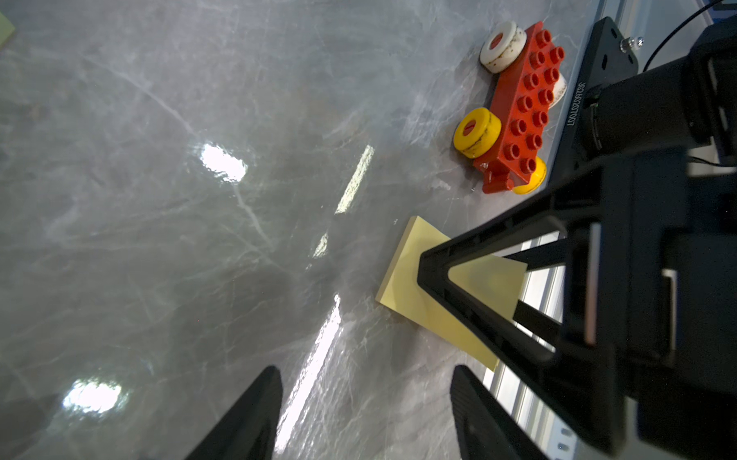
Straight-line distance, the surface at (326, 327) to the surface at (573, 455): 10 inches.
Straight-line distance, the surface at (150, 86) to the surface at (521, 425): 12 inches.
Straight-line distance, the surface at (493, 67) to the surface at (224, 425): 9 inches.
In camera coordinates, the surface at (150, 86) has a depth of 4 inches.
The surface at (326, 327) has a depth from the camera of 6 inches.
